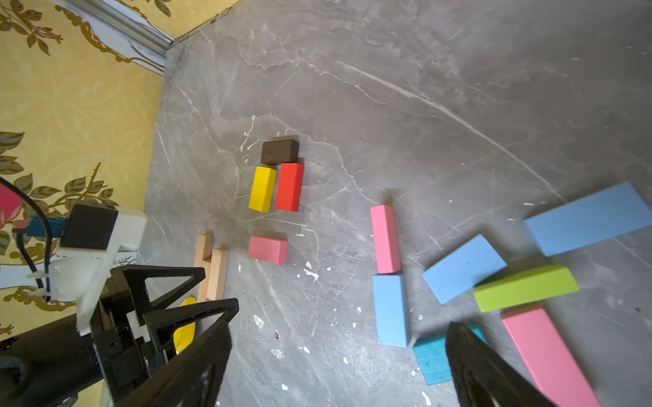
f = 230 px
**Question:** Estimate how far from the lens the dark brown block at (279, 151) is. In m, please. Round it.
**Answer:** 0.32 m

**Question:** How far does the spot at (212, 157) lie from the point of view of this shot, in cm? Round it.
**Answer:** 43 cm

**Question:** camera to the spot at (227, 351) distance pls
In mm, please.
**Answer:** 98 mm

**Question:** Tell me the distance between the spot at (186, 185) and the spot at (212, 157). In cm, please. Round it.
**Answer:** 9 cm

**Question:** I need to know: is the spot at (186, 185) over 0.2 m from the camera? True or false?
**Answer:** True

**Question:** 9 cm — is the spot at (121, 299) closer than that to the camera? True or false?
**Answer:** False

